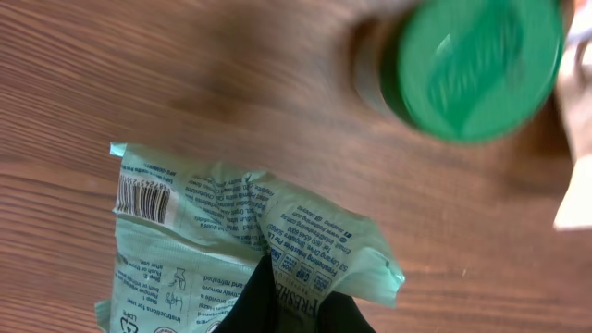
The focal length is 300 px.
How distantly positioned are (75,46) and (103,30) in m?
0.02

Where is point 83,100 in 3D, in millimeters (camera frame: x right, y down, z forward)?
(-140, -44, 195)

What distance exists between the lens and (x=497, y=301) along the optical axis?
10.14 inches

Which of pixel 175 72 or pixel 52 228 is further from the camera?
pixel 52 228

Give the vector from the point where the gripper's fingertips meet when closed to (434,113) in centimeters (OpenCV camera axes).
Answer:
(5.6, -5.6, 2.6)

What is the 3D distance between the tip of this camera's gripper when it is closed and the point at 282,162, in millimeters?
123

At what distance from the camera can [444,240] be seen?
23.7 cm

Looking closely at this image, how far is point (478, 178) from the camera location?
221 millimetres

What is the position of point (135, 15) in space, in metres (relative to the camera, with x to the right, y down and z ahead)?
(-0.098, -0.092, 0.181)

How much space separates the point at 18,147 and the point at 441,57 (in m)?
0.26

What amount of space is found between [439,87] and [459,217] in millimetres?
150

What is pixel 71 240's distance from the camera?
0.23 m

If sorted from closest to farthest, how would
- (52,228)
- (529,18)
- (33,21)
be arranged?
(529,18) → (33,21) → (52,228)

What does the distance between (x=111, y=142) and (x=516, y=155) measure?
11.27 inches

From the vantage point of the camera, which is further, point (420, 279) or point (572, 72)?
point (420, 279)

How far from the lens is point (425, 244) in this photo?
0.24 meters

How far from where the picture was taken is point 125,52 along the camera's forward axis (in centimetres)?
18.7

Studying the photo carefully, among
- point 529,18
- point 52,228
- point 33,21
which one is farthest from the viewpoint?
point 52,228

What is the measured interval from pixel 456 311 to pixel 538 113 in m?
0.17

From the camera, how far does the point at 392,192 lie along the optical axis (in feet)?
0.73

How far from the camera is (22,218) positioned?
219 mm

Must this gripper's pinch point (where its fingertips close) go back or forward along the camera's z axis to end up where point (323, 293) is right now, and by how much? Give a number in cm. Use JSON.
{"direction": "back", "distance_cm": 2.5}

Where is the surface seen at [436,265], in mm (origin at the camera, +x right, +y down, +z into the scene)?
(113, 80, 244)

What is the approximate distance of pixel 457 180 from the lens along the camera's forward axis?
0.22 meters

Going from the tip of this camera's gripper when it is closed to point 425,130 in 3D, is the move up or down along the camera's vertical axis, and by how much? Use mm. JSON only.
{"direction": "up", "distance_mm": 49}

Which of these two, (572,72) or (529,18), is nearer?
(529,18)

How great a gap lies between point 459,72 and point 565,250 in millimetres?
227
